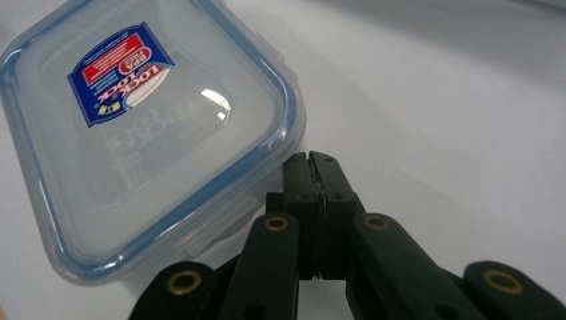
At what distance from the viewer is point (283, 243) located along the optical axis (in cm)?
6.4

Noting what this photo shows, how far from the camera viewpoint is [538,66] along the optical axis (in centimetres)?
12.7

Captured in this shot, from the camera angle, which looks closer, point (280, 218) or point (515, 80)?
point (280, 218)

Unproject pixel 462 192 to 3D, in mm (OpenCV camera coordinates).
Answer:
(72, 13, 116)

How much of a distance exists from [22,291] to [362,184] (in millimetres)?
173

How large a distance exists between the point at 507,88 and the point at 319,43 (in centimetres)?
9.0

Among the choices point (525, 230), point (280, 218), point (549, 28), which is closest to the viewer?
point (280, 218)

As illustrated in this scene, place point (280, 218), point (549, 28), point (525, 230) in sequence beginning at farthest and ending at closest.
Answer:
point (549, 28)
point (525, 230)
point (280, 218)

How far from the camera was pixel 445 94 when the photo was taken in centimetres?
13.2

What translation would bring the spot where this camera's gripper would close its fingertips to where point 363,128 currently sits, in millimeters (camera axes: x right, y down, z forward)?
(29, -21, 22)

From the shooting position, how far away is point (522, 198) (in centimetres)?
11.1

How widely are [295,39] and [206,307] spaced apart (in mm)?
146

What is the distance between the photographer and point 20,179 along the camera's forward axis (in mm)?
167

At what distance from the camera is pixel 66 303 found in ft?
0.447

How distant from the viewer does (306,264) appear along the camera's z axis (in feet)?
0.256

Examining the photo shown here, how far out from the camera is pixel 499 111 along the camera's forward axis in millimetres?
124

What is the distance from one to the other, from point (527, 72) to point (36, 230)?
248mm

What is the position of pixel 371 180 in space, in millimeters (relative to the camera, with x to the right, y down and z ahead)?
(39, 9, 125)

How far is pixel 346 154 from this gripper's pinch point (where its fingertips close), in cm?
3.0

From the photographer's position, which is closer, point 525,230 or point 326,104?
point 525,230

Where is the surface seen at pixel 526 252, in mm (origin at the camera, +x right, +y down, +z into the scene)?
(89, 34, 105)

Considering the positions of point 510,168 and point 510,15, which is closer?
point 510,168

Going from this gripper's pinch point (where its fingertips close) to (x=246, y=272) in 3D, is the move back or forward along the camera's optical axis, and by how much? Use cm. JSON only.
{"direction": "back", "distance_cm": 5.7}

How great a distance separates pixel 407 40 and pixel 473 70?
0.033 meters

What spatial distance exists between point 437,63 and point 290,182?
3.98 inches

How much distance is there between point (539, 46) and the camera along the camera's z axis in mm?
130

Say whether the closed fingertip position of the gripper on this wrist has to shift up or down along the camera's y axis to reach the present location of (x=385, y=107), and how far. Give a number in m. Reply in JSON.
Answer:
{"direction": "up", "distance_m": 0.031}
